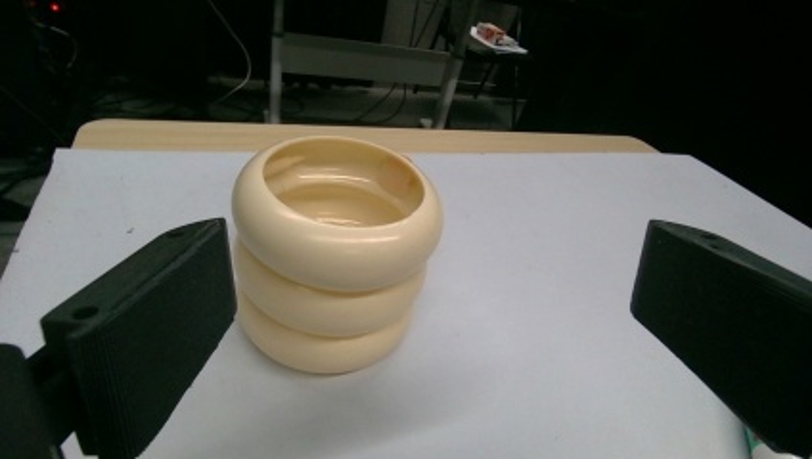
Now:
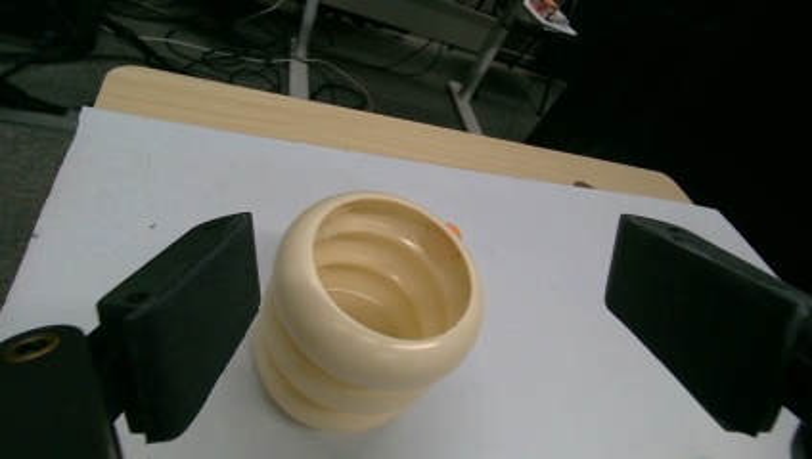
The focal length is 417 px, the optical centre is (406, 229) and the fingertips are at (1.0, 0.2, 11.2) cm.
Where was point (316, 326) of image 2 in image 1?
[280, 238]
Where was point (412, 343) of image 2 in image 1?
[371, 233]
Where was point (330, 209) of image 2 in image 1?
[276, 148]
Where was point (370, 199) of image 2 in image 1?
[317, 140]
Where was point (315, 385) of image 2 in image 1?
[293, 307]
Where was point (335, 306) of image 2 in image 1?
[292, 215]
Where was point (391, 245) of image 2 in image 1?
[352, 193]
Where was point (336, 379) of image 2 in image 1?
[313, 289]
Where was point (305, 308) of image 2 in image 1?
[264, 222]
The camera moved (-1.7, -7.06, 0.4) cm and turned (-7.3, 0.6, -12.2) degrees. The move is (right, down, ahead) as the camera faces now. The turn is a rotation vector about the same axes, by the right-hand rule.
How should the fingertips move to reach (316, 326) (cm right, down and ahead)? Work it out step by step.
In image 1: (280, 238)
Lens distortion: small
With the camera's turn undone = (280, 238) rotated by (7.3, -0.6, 12.2) degrees = (281, 157)
Disparity in y = 157 - 326 = -169 px
Pixels from centre = 157 - 229 = -72 px
Depth = (focal length * move down - pixels from centre * move ahead) / disparity = (417 * (-7.06) - (-72) * 0.4) / (-169) = (-2944.02 - (-28.8)) / (-169) = -2915.22 / (-169) = 17.2 cm
Right of the camera = (x - centre x) * depth / focal length = (316 - 406) * 17.2 / 417 = -3.7 cm
Down from the camera = (y - centre y) * depth / focal length = (326 - 229) * 17.2 / 417 = 4.0 cm
From the fingertips = (right, down, depth) - fingertips = (-3.7, 4.0, 17.2) - (1.0, 0.2, 11.2) = (-4.7, 3.8, 6.0) cm
Between the fingers? no
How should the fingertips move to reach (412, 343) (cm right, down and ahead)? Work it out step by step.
In image 1: (371, 233)
Lens distortion: small
With the camera's turn undone = (371, 233) rotated by (7.3, -0.6, 12.2) degrees = (372, 172)
Disparity in y = 172 - 343 = -171 px
Pixels from centre = 172 - 229 = -57 px
Depth = (focal length * move down - pixels from centre * move ahead) / disparity = (417 * (-7.06) - (-57) * 0.4) / (-171) = (-2944.02 - (-22.8)) / (-171) = -2921.22 / (-171) = 17.1 cm
Right of the camera = (x - centre x) * depth / focal length = (412 - 406) * 17.1 / 417 = 0.2 cm
Down from the camera = (y - centre y) * depth / focal length = (343 - 229) * 17.1 / 417 = 4.7 cm
From the fingertips = (right, down, depth) - fingertips = (0.2, 4.7, 17.1) - (1.0, 0.2, 11.2) = (-0.8, 4.5, 5.9) cm
Between the fingers? no
